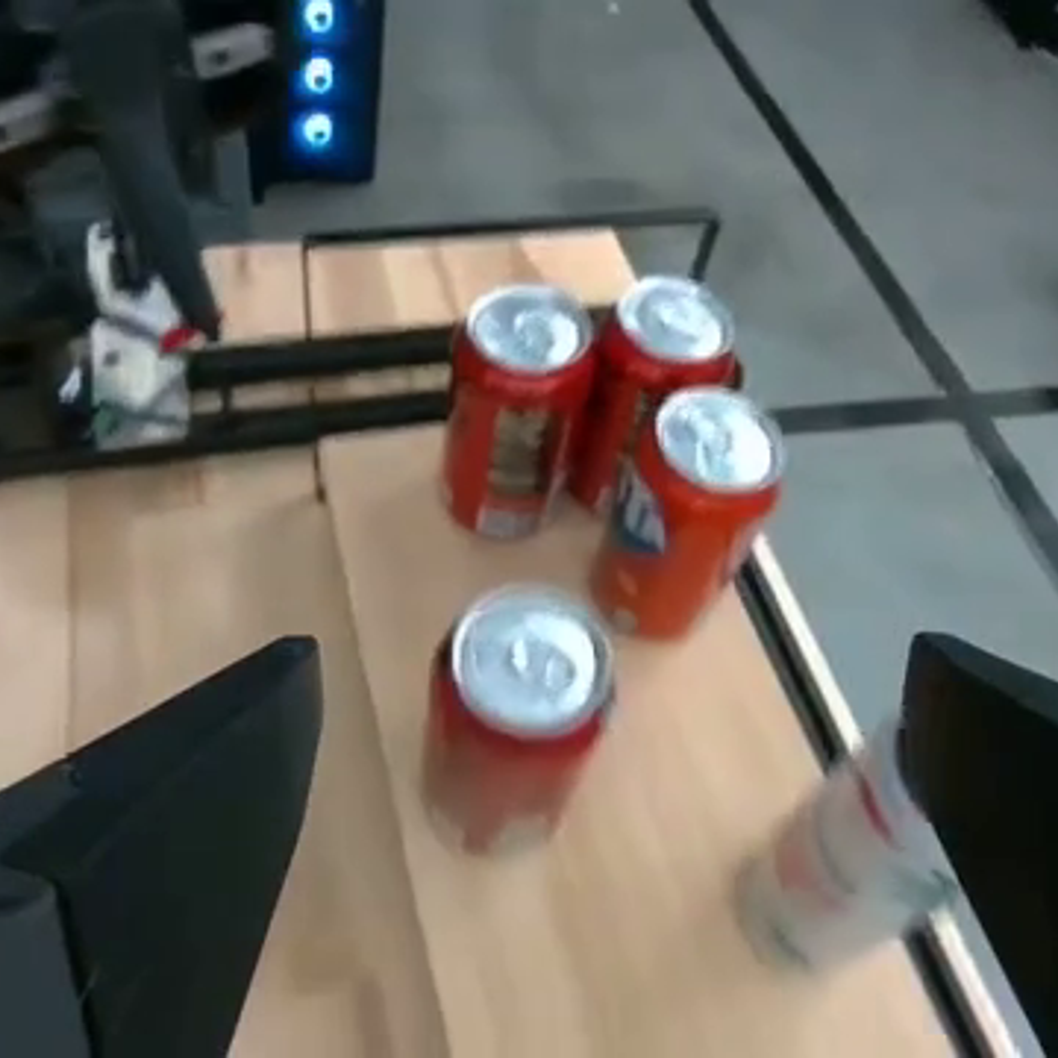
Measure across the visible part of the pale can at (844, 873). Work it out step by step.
True span ≈ 5.4 cm
Endpoints: (809, 798), (877, 944)
Span in the image = sqrt((877 - 809)^2 + (944 - 798)^2) = 161 px
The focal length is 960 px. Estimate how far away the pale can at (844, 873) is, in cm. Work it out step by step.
Distance = focal length * true span / span in the image = 960 * 5.4 / 161 = 32.2 cm
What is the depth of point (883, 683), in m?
1.509
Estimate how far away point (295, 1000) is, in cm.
39.8
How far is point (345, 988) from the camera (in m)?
0.404
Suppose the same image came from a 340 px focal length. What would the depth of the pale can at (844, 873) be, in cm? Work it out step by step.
Distance = focal length * true span / span in the image = 340 * 5.4 / 161 = 11.4 cm
